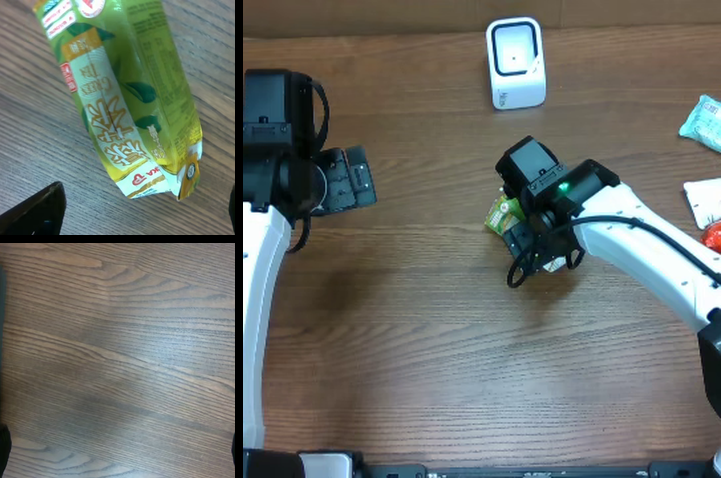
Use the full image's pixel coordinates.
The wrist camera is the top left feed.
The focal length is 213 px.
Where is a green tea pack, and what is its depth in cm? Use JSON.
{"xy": [128, 98], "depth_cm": 9.7}
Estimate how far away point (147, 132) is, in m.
0.101
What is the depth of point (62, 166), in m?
0.161
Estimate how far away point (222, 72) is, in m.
0.151
